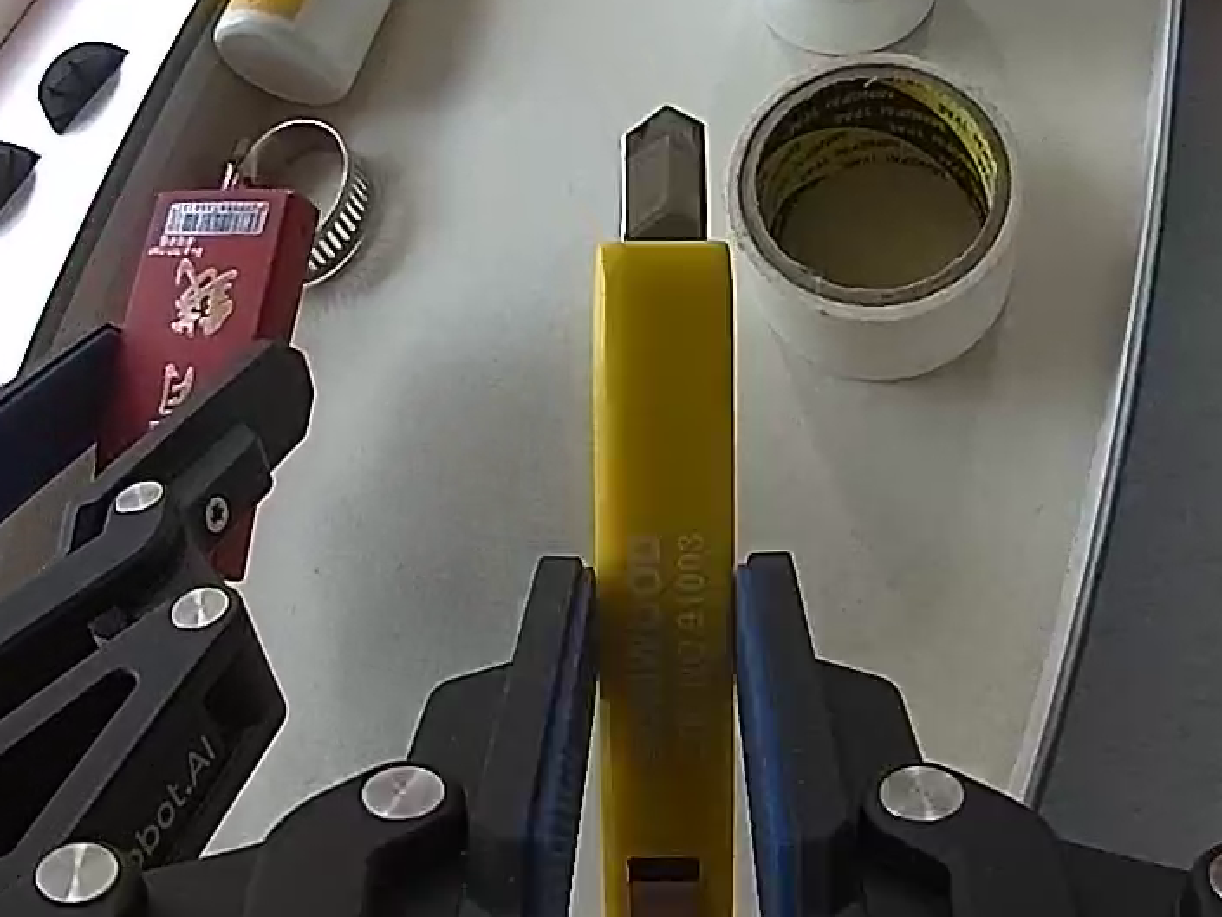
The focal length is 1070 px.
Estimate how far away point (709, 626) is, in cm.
11.5
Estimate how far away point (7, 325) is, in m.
0.743
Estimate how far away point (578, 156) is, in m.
0.217
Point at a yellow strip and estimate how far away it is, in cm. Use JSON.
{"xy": [659, 290], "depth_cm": 12.1}
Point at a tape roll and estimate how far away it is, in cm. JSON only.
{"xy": [872, 203], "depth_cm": 19.4}
